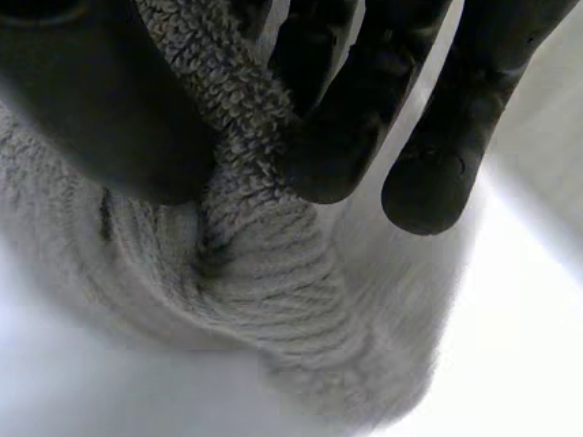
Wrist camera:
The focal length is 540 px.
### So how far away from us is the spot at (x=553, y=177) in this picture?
24.4 inches.

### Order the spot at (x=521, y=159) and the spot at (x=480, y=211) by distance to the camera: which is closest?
The spot at (x=480, y=211).

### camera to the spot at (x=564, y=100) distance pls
23.8 inches.

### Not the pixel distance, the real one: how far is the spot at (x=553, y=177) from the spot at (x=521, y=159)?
1.6 inches.

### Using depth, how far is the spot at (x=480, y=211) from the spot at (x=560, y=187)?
5.8 inches.

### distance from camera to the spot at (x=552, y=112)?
24.2 inches.

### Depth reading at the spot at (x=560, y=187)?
24.3 inches.

